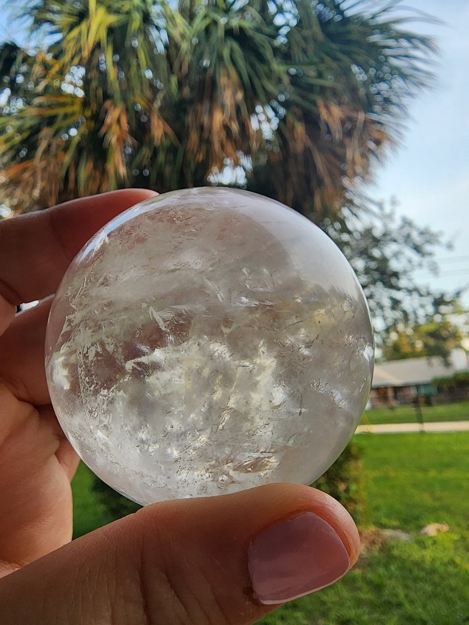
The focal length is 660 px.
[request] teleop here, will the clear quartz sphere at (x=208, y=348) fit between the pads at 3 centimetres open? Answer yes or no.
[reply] No
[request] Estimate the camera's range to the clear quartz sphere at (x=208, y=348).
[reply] About 11.5 centimetres
